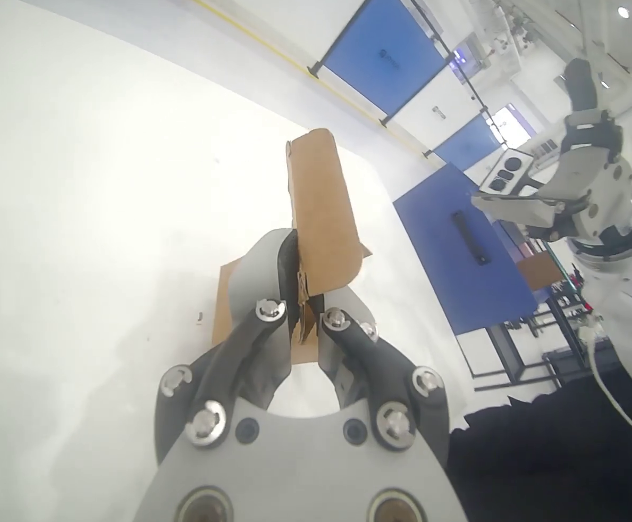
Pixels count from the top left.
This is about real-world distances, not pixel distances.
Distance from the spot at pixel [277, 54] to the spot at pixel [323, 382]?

3.16 metres

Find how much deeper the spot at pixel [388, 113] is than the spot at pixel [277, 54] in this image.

1.13 metres

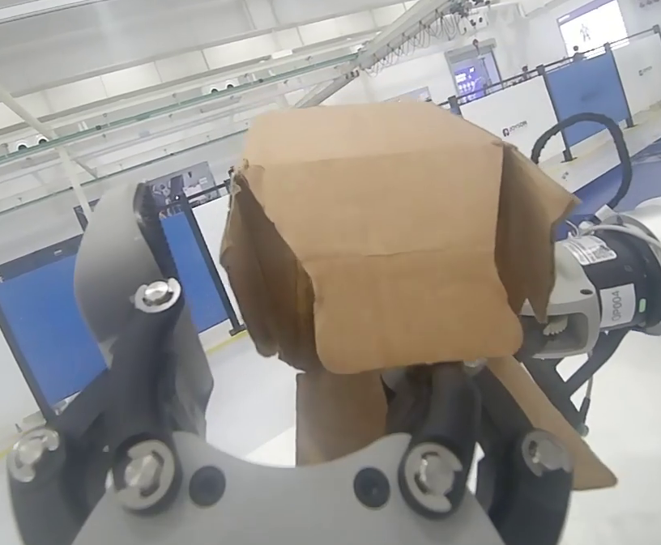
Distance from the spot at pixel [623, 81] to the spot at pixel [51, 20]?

6.72 metres

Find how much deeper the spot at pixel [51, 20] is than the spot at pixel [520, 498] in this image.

3.57 metres

